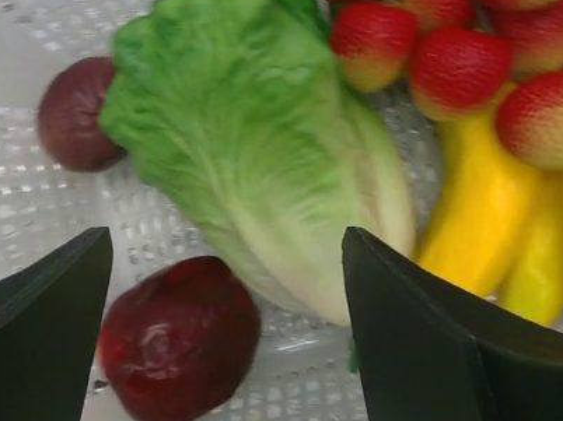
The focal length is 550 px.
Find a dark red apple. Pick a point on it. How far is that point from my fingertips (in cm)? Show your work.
Where the fingertips would meet: at (225, 242), depth ≈ 14.9 cm
Dark red apple: at (178, 339), depth ≈ 25.7 cm
Forward = object depth − fingertip depth = 25.7 − 14.9 = 10.8 cm
Right of the fingertips ≈ -2.3 cm
Down from the fingertips ≈ 6.0 cm
Total distance = √(forward² + right² + down²) = √(10.8² + (-2.3)² + 6.0²) = 12.6 cm
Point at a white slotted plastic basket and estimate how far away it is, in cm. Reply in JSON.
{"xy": [0, 28], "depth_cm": 26.6}
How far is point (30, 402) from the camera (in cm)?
9.1
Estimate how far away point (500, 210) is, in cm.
22.9
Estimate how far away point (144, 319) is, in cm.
26.3
